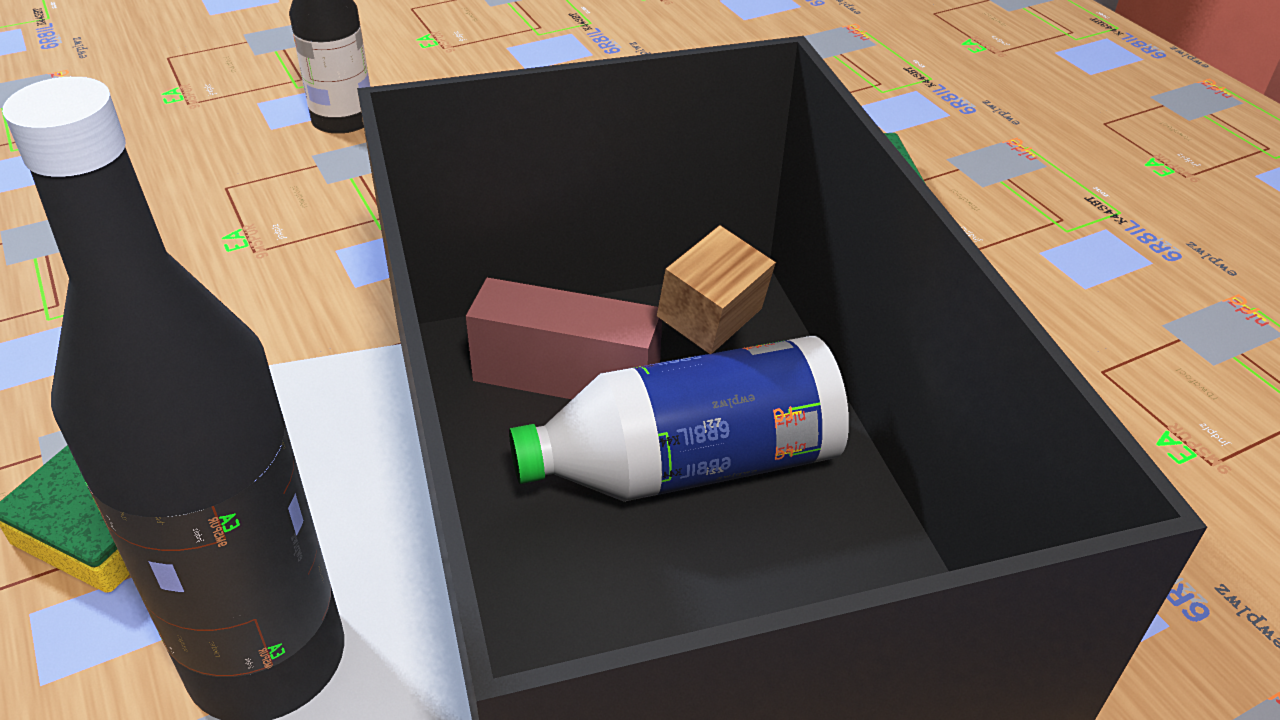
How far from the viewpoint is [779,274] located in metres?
0.751

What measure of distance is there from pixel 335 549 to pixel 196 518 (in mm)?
176

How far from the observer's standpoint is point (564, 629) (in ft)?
1.811

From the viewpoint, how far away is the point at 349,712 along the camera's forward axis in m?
0.520

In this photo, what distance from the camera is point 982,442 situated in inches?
20.68

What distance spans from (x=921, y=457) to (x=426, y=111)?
32.9 centimetres

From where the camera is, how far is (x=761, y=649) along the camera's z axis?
14.38 inches

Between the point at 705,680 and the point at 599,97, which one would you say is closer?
the point at 705,680

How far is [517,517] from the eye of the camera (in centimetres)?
60.3

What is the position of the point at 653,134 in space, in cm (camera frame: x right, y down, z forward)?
(0.8, -13.5, 67.0)

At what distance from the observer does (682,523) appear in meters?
0.602

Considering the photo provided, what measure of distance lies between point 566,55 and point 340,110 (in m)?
0.218

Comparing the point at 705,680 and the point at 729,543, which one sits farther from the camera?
the point at 729,543

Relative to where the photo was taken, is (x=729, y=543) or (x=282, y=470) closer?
(x=282, y=470)

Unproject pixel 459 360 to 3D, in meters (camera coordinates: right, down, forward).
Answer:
(-0.112, 0.000, 0.693)

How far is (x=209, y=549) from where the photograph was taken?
0.430 m

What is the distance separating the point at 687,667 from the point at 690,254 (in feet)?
0.940
